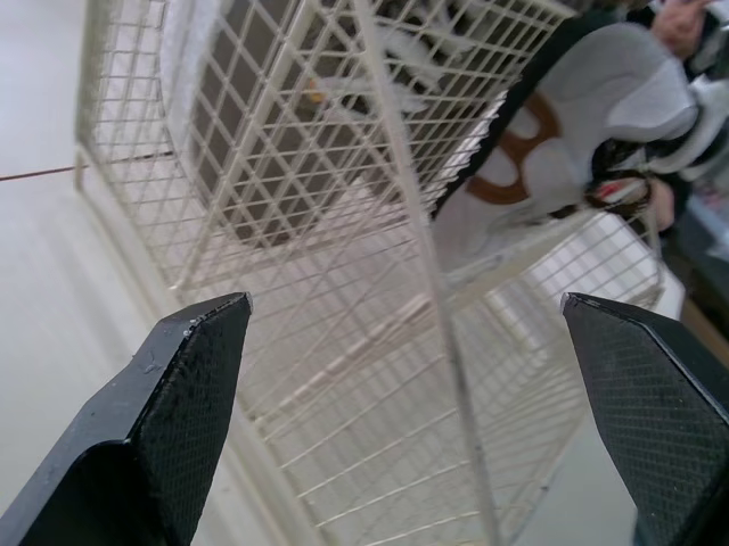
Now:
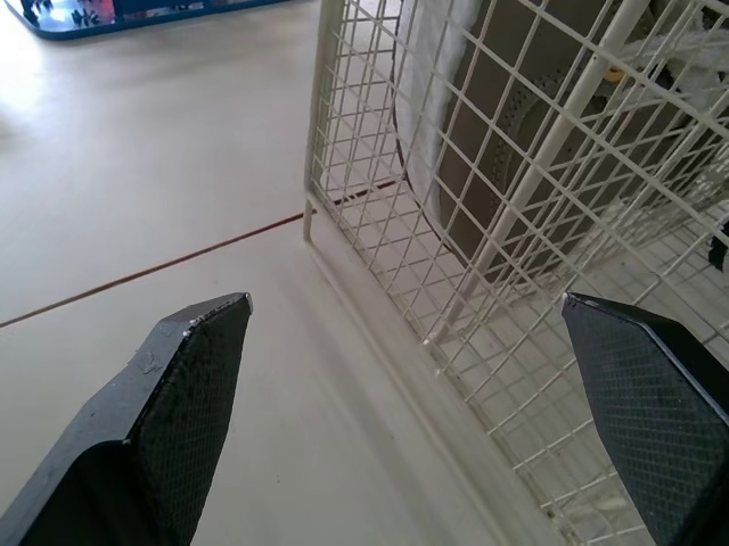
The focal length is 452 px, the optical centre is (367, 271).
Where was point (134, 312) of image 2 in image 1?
out of view
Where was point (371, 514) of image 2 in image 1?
hidden
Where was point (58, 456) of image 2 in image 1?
on the gripper
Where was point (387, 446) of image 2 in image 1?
hidden
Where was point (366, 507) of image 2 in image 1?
hidden
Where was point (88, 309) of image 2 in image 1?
out of view
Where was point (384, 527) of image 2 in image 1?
hidden
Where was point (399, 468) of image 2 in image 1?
hidden
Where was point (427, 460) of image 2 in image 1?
hidden
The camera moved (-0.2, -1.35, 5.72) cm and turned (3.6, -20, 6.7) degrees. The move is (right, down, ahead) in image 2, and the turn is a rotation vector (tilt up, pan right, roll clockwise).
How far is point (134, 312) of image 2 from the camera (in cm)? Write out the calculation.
Match in image 1: out of view, so can't triangulate
Depth by eye ≈ 19.1 cm
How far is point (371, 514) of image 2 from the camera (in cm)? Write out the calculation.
Match in image 1: hidden, so can't triangulate
Depth by eye ≈ 16.0 cm
